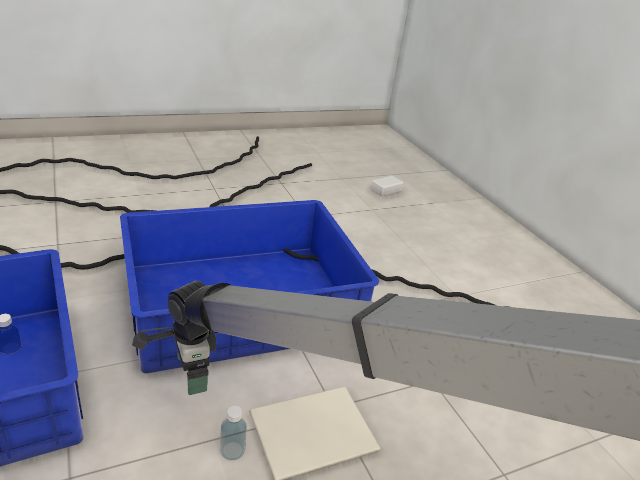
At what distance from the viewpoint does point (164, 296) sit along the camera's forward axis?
5.268ft

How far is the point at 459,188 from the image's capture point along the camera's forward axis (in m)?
2.542

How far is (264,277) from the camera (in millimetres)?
1746

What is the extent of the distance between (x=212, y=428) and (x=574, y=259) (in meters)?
1.532

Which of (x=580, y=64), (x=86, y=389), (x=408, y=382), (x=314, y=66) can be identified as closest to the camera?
(x=408, y=382)

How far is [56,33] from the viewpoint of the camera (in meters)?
2.281

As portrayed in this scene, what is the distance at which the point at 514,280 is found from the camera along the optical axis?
1.927m

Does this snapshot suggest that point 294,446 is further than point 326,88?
No

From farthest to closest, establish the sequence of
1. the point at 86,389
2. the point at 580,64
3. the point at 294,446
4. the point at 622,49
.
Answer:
the point at 580,64, the point at 622,49, the point at 86,389, the point at 294,446

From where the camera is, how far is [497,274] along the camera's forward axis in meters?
1.947

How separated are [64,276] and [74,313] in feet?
0.612

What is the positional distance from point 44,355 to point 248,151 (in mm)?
1491

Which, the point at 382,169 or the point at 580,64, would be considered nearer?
the point at 580,64

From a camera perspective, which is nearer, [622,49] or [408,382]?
[408,382]

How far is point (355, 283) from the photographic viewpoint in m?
1.584

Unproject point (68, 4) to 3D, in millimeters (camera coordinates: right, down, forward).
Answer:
(-1053, -986, 2242)

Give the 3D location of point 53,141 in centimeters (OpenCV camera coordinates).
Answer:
(-121.6, -44.9, 244.3)

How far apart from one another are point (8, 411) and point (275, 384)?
59.8cm

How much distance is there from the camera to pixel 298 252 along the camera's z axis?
6.215 ft

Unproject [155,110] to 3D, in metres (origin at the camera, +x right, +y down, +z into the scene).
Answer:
(-0.805, -0.634, 2.620)

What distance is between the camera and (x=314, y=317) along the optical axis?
2.459ft

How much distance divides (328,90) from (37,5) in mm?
1422

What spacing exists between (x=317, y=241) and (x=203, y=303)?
36.57 inches
